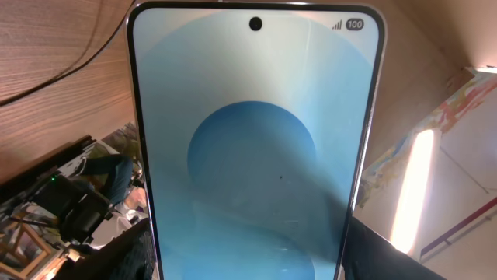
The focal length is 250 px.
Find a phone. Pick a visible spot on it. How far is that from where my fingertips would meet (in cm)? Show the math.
Where the fingertips would meet: pixel (246, 230), depth ~ 9.5 cm
Phone: pixel (254, 72), depth ~ 7.3 cm
Ahead = object depth - fingertip depth = 7.3 - 9.5 = -2.2 cm
Right of the fingertips ~ 0.3 cm
Down from the fingertips ~ -5.3 cm
Straight-line distance = sqrt(ahead**2 + right**2 + down**2) = sqrt((-2.2)**2 + 0.3**2 + (-5.3)**2) = 5.7 cm
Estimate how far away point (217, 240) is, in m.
0.09
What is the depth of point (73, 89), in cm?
38.3
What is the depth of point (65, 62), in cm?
32.5
